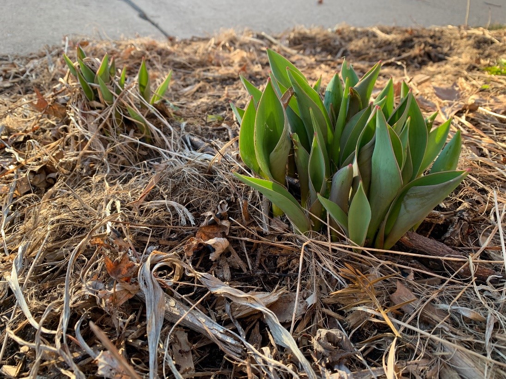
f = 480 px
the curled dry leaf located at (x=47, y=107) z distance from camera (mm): 660
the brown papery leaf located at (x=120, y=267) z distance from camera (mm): 420
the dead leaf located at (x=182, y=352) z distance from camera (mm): 396
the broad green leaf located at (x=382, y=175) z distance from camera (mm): 397
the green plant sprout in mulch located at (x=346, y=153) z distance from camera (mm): 452
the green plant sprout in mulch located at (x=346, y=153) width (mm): 209
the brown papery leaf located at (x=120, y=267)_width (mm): 24
